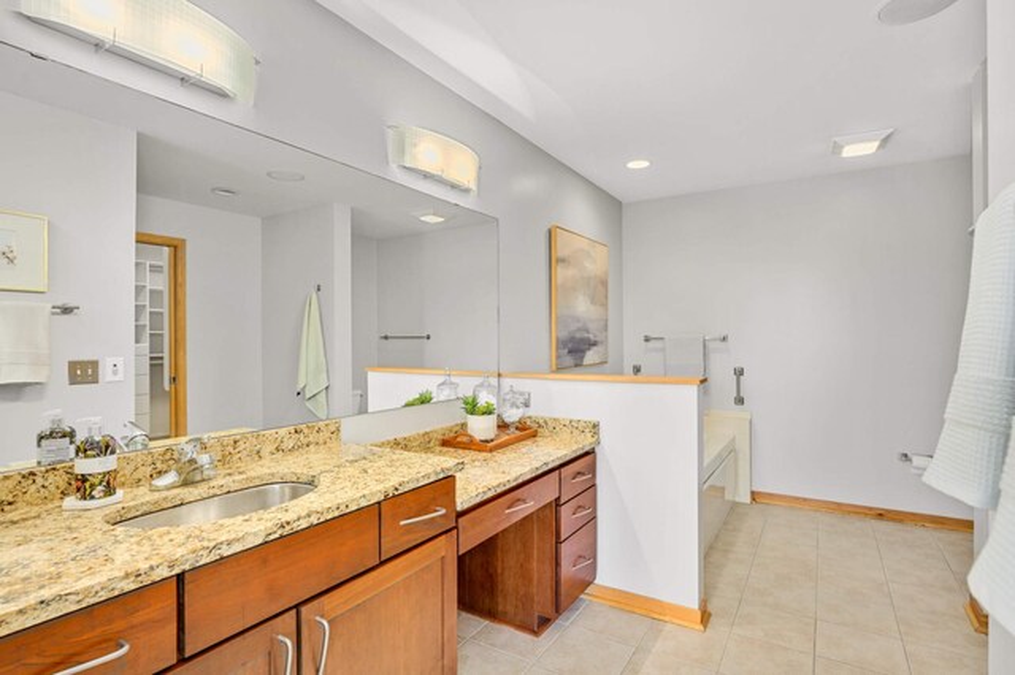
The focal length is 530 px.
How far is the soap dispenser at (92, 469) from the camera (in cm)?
117.2
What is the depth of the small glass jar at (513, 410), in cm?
259.6
